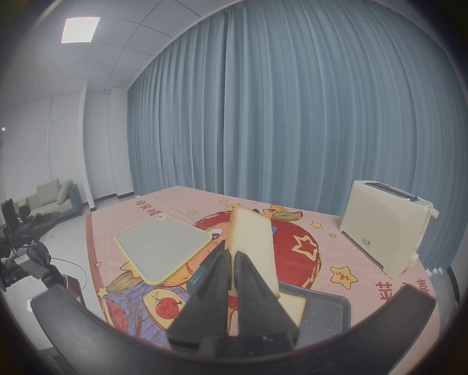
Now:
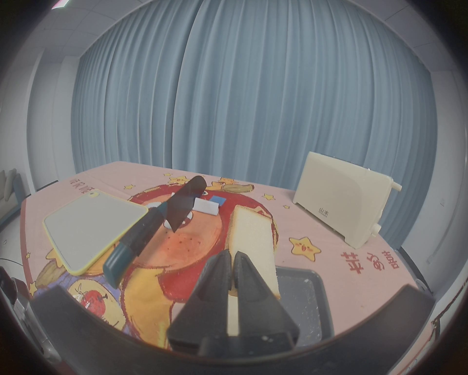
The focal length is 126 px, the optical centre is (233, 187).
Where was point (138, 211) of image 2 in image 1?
[203, 237]
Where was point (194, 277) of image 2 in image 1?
hidden
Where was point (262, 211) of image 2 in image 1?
[309, 240]
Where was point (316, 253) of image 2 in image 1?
[352, 282]
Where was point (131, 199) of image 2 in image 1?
[195, 225]
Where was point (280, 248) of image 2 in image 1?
[321, 276]
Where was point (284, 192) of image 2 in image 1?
[331, 219]
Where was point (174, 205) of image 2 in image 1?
hidden
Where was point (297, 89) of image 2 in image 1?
[338, 105]
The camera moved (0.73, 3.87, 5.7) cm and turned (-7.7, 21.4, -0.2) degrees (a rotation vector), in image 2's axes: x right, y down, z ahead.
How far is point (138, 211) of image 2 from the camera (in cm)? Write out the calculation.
In image 1: (203, 237)
Lens distortion: too large to triangulate
Estimated depth ≈ 22.8 cm
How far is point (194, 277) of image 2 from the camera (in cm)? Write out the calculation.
In image 1: hidden, so can't triangulate
Estimated depth ≈ 13.5 cm
